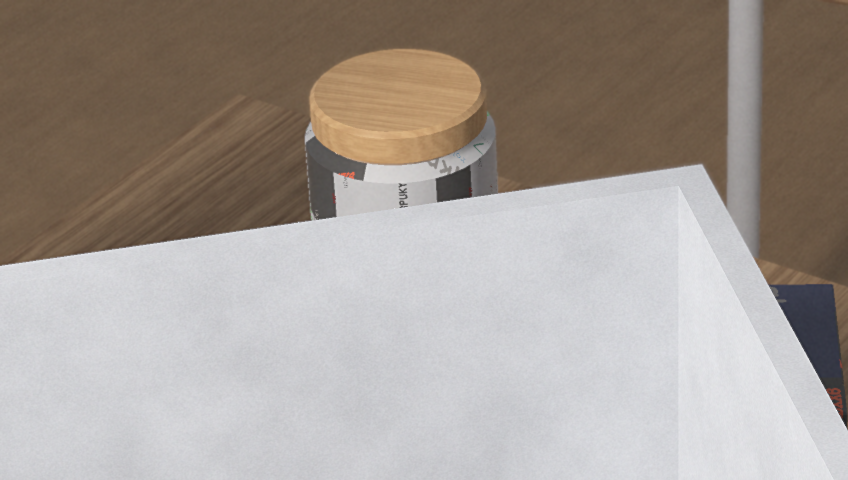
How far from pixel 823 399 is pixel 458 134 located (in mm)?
326

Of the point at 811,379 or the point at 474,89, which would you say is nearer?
the point at 811,379

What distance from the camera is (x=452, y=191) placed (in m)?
1.124

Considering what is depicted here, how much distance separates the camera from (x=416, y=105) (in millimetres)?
1125

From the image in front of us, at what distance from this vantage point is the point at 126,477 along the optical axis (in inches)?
36.87

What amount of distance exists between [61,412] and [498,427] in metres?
0.144

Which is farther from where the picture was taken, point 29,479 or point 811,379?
point 29,479

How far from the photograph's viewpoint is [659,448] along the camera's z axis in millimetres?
973

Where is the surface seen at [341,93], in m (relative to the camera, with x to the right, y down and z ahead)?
(-0.032, -0.057, 1.135)

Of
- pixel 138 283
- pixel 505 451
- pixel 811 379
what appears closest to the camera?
pixel 811 379

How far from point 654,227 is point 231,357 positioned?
0.461 ft

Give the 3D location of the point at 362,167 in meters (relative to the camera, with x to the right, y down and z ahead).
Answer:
(-0.024, -0.028, 1.119)

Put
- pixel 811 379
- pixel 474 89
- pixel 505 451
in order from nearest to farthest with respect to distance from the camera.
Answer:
pixel 811 379
pixel 505 451
pixel 474 89

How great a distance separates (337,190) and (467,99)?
61 millimetres

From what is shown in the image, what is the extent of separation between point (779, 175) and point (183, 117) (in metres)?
0.636

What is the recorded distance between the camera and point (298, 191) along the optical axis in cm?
134.8

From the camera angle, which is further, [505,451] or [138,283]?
[505,451]

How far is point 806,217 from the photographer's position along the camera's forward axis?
2862 millimetres

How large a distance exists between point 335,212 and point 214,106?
198.1 centimetres

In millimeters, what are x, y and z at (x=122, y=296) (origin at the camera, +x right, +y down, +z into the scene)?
(-93, 17, 900)

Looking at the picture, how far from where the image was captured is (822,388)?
32.43 inches

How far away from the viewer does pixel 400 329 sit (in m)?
0.927

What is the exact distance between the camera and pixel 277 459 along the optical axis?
37.18 inches
